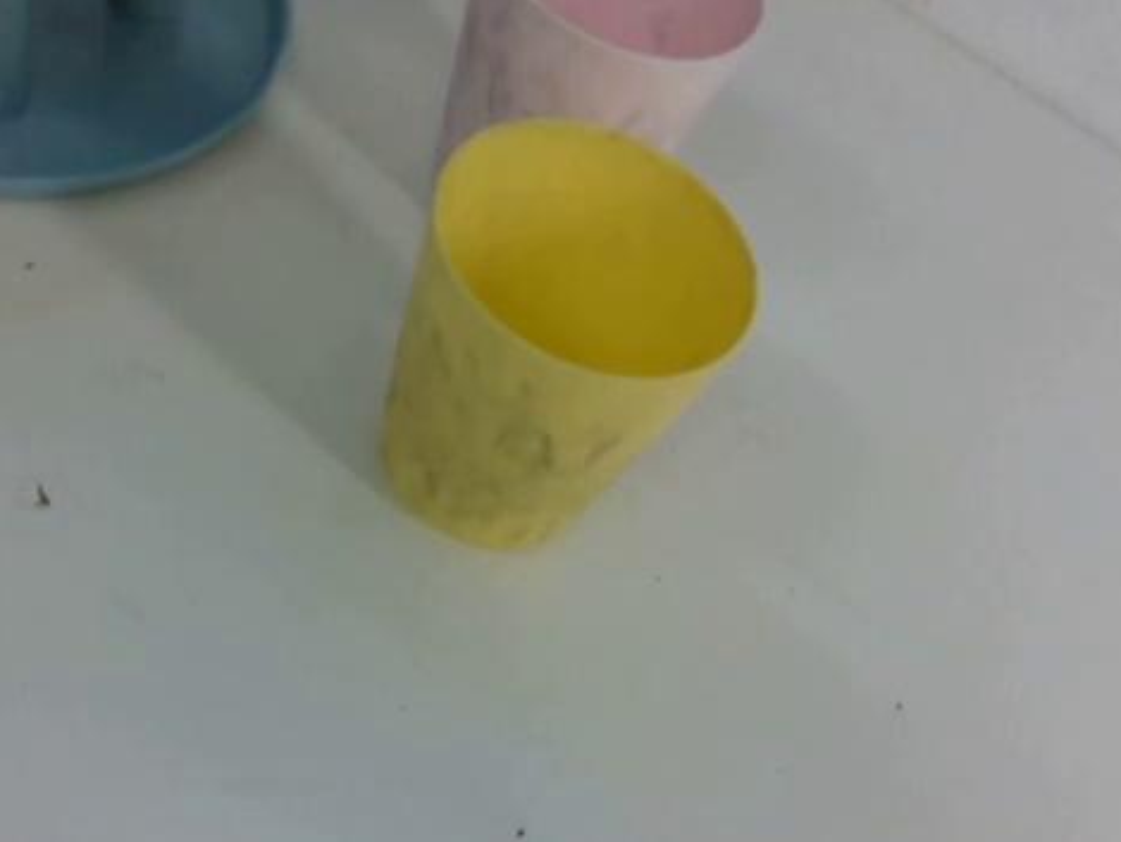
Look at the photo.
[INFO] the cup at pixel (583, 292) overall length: 100 mm.
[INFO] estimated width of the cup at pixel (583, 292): 69 mm.
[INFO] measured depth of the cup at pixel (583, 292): 370 mm.
